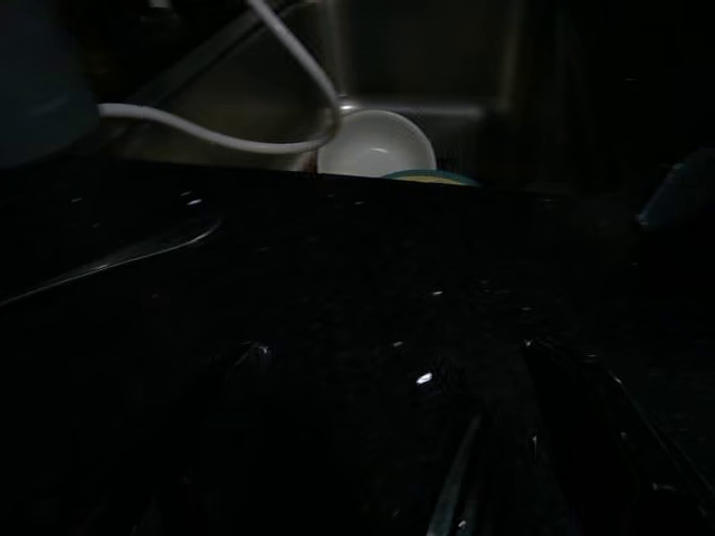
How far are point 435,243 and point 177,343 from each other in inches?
4.77

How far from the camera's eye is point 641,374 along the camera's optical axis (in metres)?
0.15

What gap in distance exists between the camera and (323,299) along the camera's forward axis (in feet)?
0.64

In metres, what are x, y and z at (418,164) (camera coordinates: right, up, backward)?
(0.078, 0.131, -0.583)

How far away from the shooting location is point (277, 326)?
0.19 meters

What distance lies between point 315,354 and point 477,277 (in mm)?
74

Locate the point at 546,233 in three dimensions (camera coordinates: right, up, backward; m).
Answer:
(0.082, 0.014, -0.195)

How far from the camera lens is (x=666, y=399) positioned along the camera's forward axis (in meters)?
0.14

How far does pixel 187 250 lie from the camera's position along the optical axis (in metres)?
0.23

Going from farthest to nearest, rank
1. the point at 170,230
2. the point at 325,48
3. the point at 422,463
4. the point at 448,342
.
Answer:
the point at 325,48 > the point at 170,230 > the point at 448,342 > the point at 422,463

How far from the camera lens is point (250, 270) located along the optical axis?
0.21 m

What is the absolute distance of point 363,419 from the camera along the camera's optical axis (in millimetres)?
148

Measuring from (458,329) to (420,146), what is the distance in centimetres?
45.3

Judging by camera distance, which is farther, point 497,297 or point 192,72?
point 192,72

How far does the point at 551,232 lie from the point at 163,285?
0.18 m

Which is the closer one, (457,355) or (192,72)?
(457,355)

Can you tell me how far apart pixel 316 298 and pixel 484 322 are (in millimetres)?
70

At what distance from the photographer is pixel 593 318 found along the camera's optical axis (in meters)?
0.17

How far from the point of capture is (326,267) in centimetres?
20.8

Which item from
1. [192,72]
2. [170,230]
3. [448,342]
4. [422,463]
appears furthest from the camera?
[192,72]

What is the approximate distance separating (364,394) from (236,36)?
477mm

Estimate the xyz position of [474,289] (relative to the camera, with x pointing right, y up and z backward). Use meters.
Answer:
(0.047, -0.010, -0.185)
